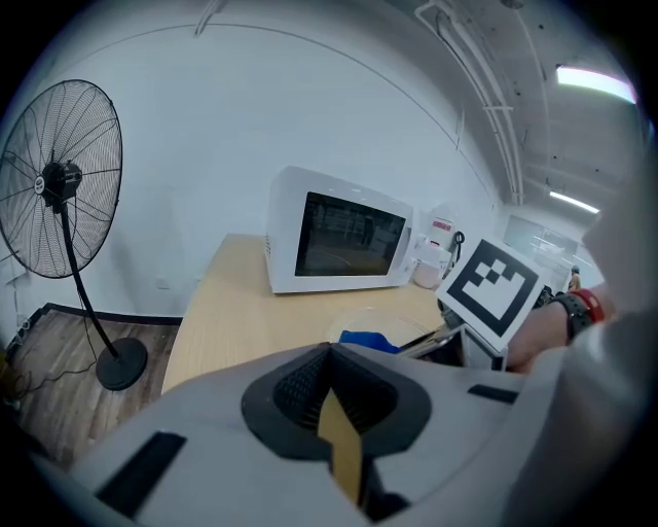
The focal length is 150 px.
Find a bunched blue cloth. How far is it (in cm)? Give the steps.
Location: (364, 339)
Opposite edges: (341, 333), (393, 344)
Size in the image = sqrt((393 - 341)^2 + (344 - 333)^2) = 53 px
Actual size ≈ 6.5 cm
Distance = focal length * actual size / size in the image = 150 * 6.5 / 53 = 18.4 cm
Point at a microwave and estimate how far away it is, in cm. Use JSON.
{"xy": [339, 235], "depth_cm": 32.1}
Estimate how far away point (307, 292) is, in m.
0.370
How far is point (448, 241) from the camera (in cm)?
157.6
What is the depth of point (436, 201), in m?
1.554
